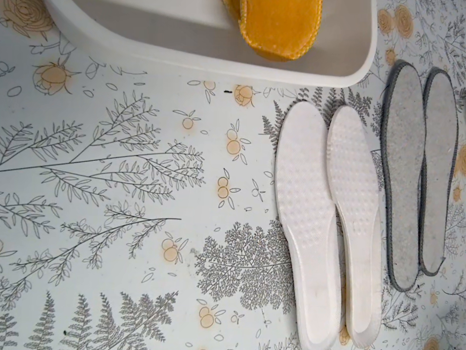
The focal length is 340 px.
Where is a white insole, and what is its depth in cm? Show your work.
Pixel: (351, 174)
Endpoints: (343, 106), (373, 341)
Size in pixels = sqrt((373 - 343)^2 + (341 - 106)^2) = 237 px
Real size: about 23.6 cm
Depth = focal length * real size / size in pixels = 340 * 23.6 / 237 = 33.9 cm
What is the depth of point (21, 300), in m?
0.202
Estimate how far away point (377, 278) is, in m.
0.378
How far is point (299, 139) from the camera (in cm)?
32.4
